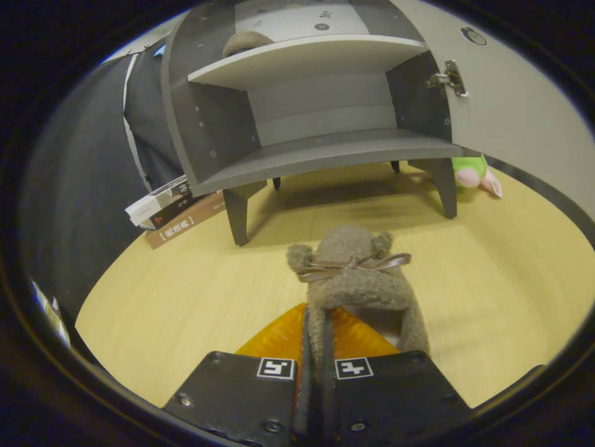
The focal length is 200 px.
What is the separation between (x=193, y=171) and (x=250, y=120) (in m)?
0.26

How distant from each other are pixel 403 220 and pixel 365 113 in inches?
12.33

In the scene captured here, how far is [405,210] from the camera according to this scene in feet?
0.94

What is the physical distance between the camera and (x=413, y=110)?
0.28 meters

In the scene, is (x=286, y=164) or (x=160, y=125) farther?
(x=160, y=125)

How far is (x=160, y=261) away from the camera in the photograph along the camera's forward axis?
342 mm

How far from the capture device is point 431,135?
0.24 metres

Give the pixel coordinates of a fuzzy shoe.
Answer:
[352,275]

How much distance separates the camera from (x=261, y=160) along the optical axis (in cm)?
26.9

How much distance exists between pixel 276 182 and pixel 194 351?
17.73 inches

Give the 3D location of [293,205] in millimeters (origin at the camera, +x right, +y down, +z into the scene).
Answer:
(-8, -40, 394)

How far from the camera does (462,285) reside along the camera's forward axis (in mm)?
145

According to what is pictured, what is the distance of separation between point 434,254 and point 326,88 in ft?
1.44

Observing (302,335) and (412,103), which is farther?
(412,103)

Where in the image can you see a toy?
(472, 172)

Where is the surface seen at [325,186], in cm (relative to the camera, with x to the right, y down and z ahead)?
(6.1, -9.5, 44.7)

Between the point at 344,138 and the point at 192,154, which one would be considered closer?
the point at 192,154

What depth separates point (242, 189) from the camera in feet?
0.94

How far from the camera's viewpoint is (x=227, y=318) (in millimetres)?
190
